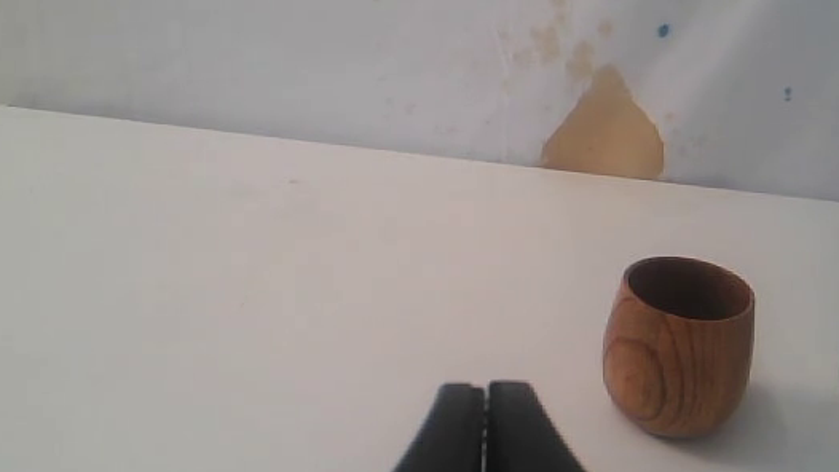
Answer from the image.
Q1. please estimate depth for the wooden cup at <681, 322>
A1. roughly 30.4 cm

Q2. The wooden cup at <681, 322>: how wide?
A2. roughly 5.9 cm

